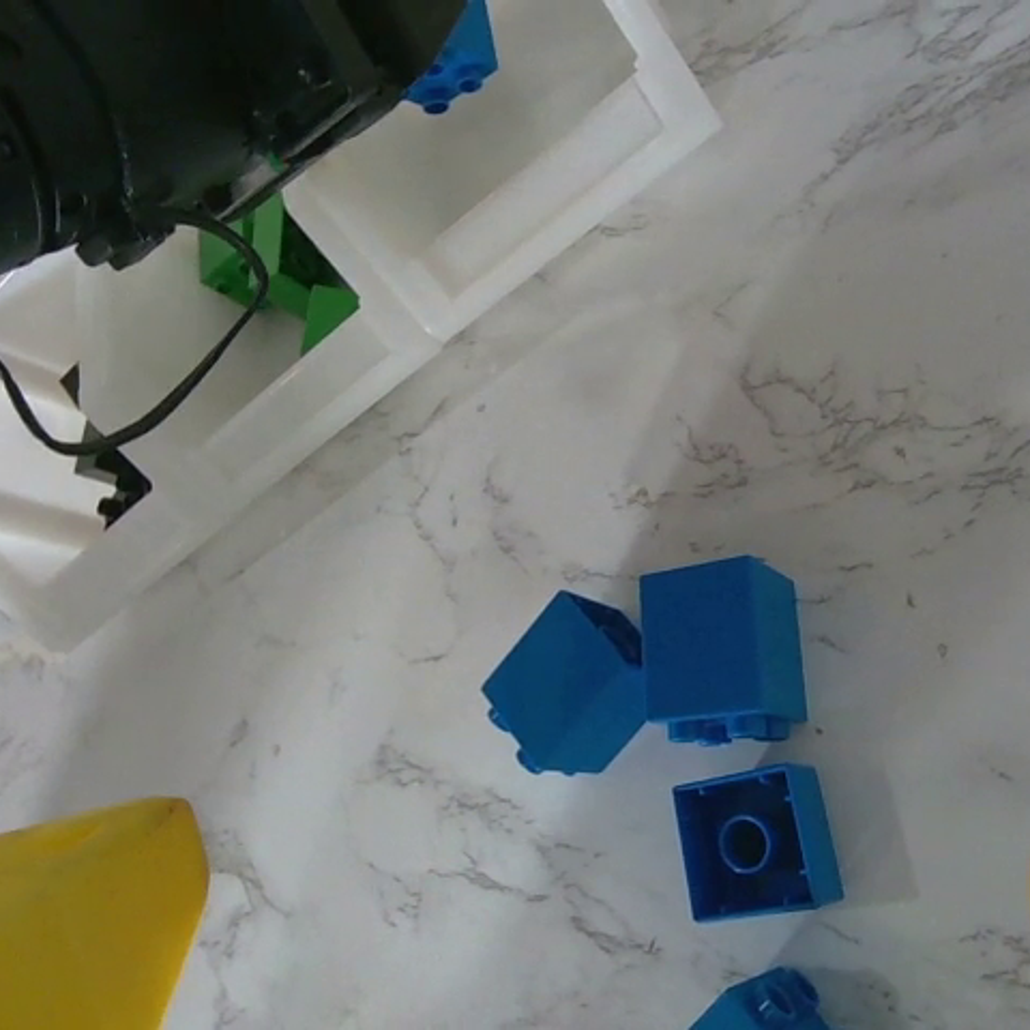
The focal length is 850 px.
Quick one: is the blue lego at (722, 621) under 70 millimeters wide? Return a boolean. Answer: True
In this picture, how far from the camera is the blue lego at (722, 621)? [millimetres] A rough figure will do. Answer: 207 millimeters
